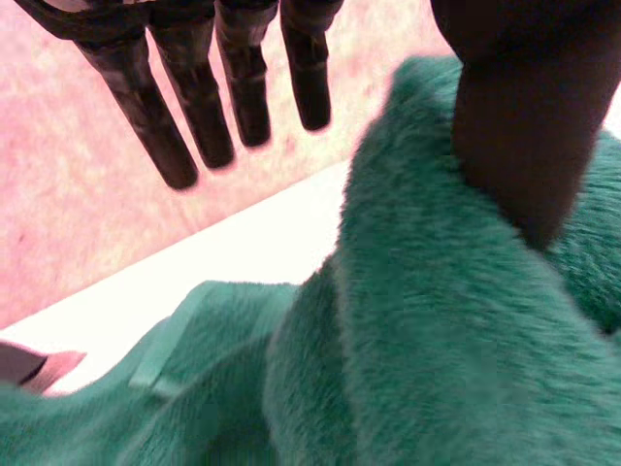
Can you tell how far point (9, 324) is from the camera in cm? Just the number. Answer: 50.9
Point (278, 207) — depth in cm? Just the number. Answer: 58.4
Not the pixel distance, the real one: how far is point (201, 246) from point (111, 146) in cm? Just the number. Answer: 19.1
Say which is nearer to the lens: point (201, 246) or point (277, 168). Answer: point (201, 246)
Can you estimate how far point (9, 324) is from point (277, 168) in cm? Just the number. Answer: 45.2
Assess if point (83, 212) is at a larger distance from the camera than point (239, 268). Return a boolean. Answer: true
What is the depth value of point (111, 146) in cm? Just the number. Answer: 53.6
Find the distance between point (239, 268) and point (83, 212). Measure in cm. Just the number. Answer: 27.9
